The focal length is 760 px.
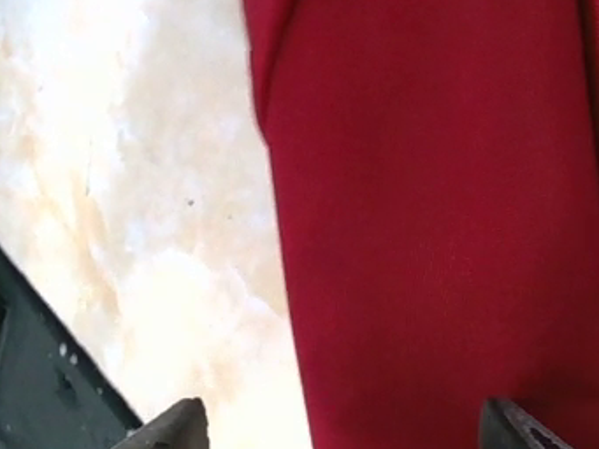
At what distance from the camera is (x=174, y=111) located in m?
0.222

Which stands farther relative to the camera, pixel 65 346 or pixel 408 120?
pixel 65 346

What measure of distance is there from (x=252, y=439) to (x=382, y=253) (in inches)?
3.31

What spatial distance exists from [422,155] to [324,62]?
0.031 meters

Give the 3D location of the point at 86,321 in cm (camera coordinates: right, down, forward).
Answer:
(-7.2, 3.4, 26.5)

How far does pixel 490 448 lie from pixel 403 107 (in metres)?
0.070

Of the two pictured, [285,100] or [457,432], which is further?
[285,100]

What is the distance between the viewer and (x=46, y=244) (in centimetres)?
27.6

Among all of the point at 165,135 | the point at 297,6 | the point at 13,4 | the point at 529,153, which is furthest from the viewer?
the point at 13,4

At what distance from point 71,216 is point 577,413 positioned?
0.604 feet

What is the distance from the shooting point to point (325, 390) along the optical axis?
171 mm

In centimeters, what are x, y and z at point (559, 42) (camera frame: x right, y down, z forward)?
(4.7, -3.2, 13.6)

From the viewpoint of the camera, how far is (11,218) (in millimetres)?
290

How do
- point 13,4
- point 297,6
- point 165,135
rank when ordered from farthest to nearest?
point 13,4 > point 165,135 > point 297,6

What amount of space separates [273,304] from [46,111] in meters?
0.114

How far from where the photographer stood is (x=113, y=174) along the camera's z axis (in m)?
0.245

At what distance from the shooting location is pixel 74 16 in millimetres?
248

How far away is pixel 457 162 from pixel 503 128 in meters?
0.011

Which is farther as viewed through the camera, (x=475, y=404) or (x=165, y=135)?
(x=165, y=135)

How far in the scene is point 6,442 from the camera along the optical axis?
30.6 centimetres

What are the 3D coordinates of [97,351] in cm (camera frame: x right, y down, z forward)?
(-6.9, 4.4, 26.3)

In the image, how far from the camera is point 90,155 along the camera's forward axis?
0.251 metres

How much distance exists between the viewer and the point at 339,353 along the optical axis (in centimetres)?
16.8
